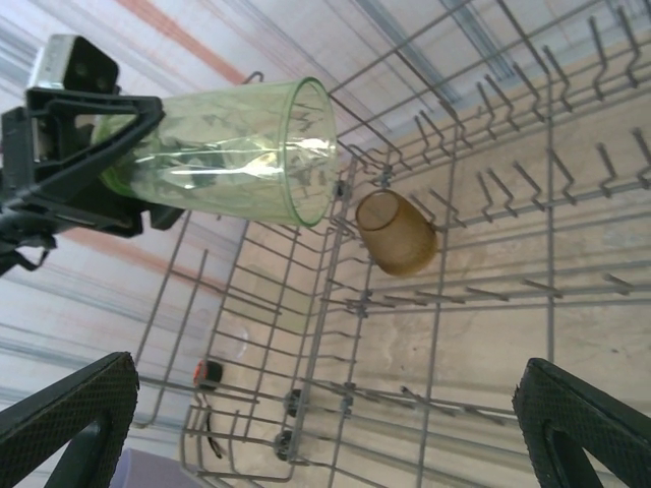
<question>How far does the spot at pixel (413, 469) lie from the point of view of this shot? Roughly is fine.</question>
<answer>around 39 cm</answer>
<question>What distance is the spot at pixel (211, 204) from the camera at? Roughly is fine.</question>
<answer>around 23 cm</answer>
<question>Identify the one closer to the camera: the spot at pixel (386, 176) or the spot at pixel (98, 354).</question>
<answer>the spot at pixel (386, 176)</answer>
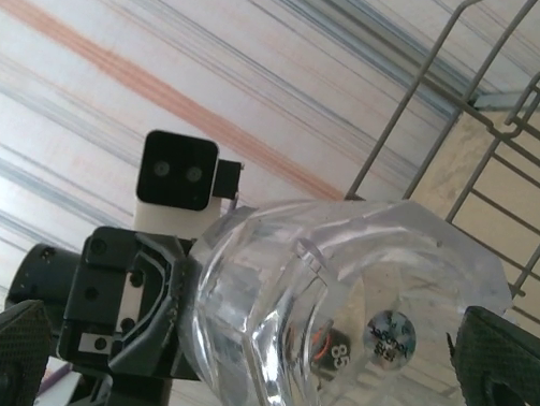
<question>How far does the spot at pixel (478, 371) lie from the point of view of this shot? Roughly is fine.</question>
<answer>around 9 cm</answer>
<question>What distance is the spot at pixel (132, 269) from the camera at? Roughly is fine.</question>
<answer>around 21 cm</answer>
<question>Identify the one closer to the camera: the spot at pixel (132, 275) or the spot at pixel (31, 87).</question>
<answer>the spot at pixel (132, 275)</answer>
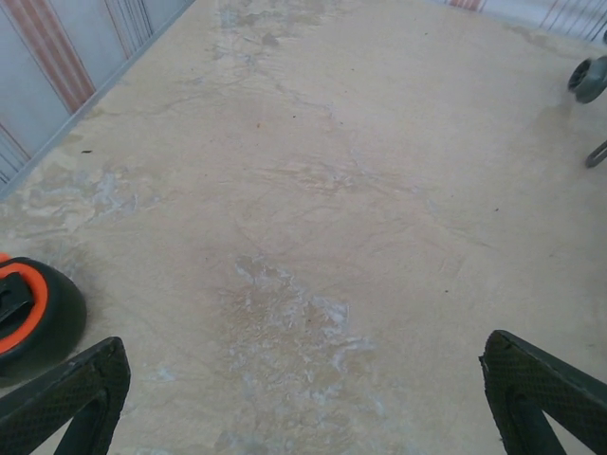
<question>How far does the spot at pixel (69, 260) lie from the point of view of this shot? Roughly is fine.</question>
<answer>around 21 cm</answer>
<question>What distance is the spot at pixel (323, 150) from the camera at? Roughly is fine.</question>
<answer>around 27 cm</answer>
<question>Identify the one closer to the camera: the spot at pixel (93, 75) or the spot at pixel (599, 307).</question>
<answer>the spot at pixel (599, 307)</answer>
